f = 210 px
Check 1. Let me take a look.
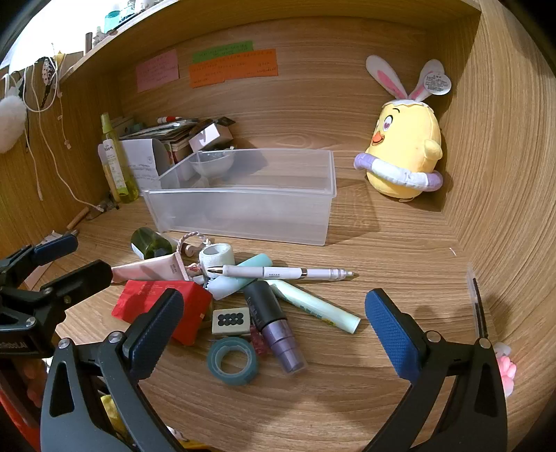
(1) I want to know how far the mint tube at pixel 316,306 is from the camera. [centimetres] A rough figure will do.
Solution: 18
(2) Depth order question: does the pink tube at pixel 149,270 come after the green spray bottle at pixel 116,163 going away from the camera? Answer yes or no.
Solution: no
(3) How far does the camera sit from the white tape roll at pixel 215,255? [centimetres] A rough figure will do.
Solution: 22
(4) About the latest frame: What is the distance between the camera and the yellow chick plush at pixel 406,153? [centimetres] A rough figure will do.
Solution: 26
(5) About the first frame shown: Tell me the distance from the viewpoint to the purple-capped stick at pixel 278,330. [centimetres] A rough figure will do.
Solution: 16
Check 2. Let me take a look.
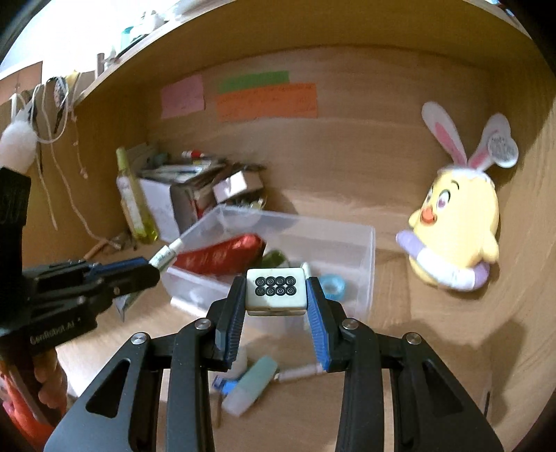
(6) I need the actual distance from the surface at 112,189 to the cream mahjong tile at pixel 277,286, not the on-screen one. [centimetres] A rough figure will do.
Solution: 54
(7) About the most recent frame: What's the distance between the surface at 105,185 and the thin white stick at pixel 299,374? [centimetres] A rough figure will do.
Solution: 57
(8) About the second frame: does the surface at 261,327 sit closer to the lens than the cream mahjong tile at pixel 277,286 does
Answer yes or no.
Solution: no
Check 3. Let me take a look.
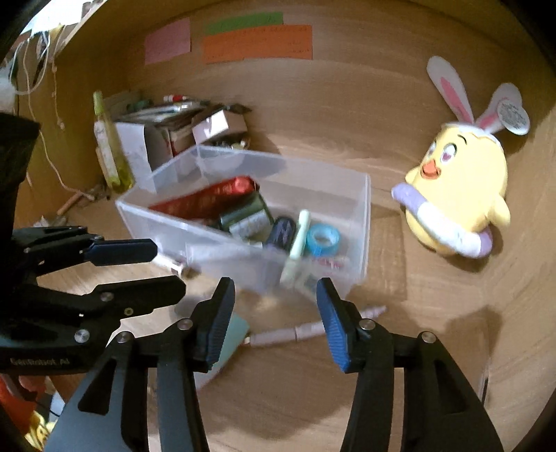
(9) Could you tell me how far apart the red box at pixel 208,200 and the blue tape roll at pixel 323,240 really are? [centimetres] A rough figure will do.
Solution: 14
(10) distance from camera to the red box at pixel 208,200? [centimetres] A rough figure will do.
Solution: 23
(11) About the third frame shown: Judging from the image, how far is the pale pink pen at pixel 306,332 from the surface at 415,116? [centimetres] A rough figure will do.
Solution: 34
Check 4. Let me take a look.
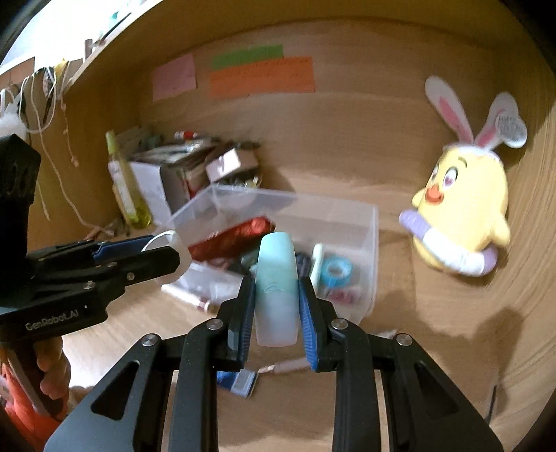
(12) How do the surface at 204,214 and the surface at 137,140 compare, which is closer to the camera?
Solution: surface at 204,214
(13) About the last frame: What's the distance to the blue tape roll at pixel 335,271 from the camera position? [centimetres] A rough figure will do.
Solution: 26
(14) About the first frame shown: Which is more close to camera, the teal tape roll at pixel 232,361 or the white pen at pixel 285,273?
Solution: teal tape roll
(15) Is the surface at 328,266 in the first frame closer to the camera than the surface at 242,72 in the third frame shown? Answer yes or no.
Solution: yes
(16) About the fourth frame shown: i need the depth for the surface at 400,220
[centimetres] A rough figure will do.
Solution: 27
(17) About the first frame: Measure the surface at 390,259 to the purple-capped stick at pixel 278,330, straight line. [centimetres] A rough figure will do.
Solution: 16
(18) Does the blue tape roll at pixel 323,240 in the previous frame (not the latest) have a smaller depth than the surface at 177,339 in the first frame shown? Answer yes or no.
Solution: no
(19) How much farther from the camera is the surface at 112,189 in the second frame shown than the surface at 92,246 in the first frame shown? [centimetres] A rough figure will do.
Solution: 13
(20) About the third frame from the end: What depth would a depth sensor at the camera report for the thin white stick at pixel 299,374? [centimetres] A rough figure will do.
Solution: 18
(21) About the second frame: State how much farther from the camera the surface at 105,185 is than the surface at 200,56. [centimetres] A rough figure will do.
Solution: 14
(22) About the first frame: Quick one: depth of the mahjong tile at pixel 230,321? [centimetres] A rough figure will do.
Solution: 17
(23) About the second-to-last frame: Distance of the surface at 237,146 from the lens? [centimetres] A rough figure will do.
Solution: 34
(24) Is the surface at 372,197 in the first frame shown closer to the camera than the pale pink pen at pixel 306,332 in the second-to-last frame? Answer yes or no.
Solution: no
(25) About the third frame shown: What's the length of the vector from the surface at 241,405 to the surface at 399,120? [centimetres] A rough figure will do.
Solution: 41
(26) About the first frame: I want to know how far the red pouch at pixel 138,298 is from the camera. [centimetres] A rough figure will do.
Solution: 19
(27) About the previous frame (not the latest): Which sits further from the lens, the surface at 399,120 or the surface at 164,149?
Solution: surface at 164,149
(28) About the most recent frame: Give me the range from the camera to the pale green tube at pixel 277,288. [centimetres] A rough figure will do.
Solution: 11
